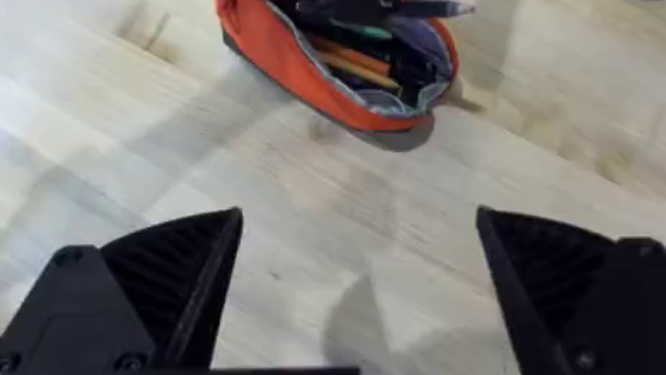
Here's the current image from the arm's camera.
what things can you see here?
an open pouch with pens or pencils, a wooden surface, black gripper fingers
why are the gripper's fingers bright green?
they aren't green, the gripper's fingers are black.
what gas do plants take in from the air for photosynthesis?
carbon dioxide
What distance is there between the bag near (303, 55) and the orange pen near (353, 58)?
2.3 inches
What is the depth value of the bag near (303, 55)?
16.5 inches
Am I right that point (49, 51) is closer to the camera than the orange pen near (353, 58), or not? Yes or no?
No
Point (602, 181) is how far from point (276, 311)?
11.7 inches
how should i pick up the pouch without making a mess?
keep it upright and grip it gently by the side so nothing spills out of the open top.
